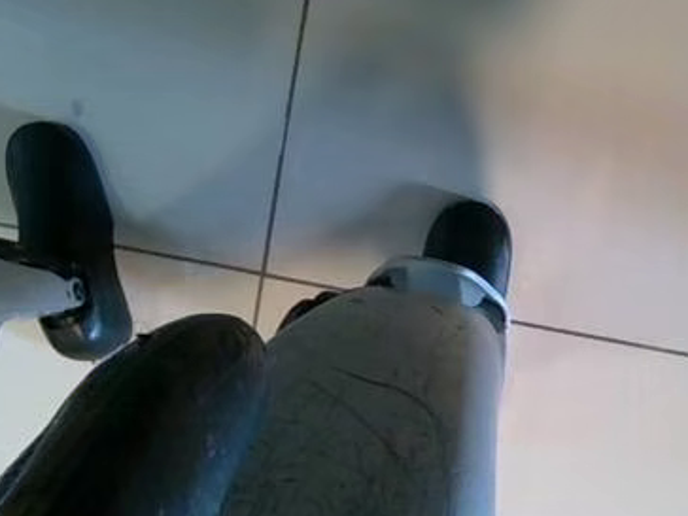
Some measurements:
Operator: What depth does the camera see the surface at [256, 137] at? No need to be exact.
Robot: 25 inches
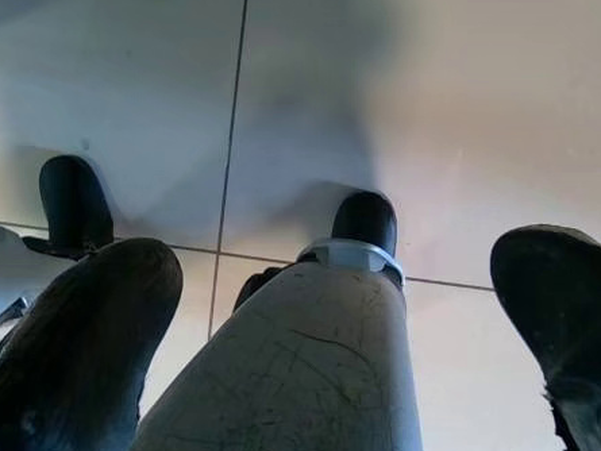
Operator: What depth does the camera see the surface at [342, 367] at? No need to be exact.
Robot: 5 inches
